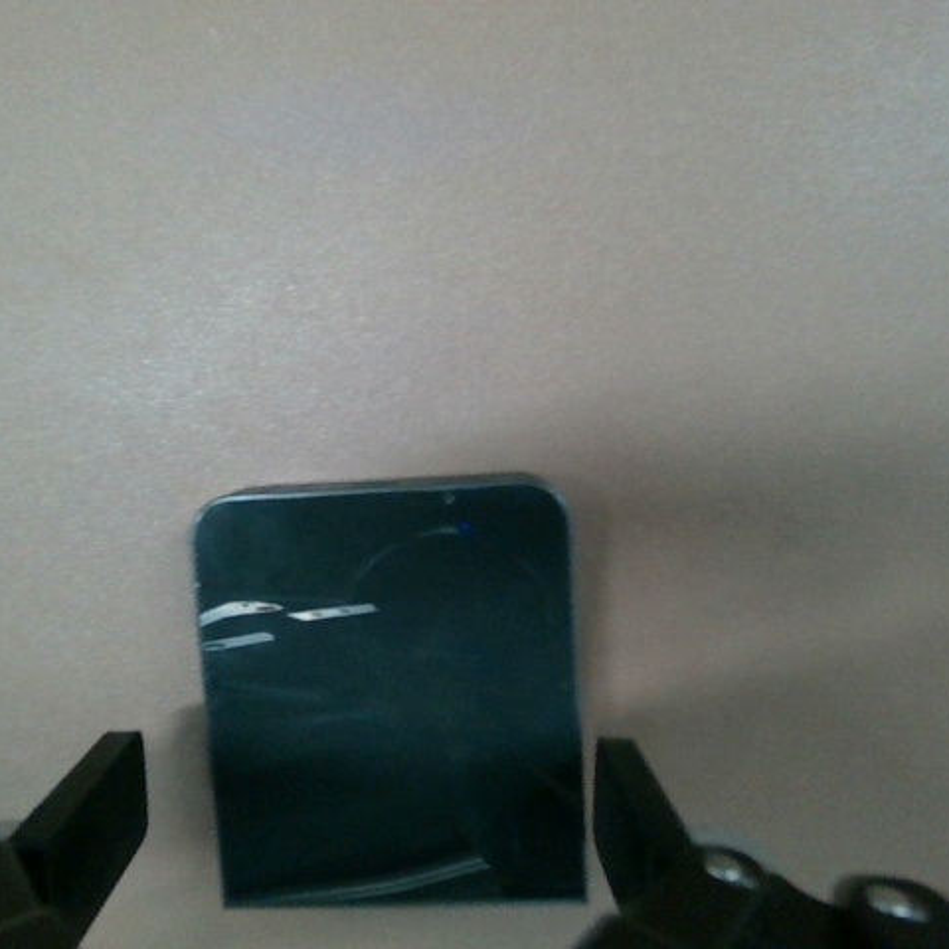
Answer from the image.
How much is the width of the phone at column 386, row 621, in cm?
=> Around 7.2 centimeters
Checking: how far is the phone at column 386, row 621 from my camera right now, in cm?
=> Around 14.5 centimeters
